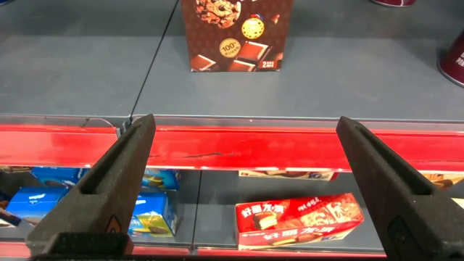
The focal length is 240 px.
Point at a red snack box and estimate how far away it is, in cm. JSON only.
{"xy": [278, 223], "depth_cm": 45.9}
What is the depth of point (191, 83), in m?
0.298
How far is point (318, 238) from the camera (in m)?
0.513
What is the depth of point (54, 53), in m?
0.354
